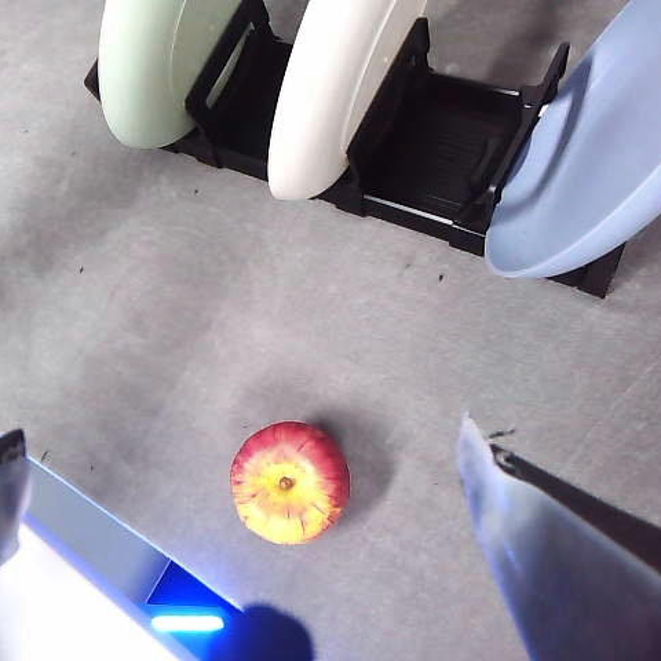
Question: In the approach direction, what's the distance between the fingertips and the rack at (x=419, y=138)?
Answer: 360 mm ahead.

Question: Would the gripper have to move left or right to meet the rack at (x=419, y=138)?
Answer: From what I can see, right.

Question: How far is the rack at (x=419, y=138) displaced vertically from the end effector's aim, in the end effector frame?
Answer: I'd say 37 mm up.

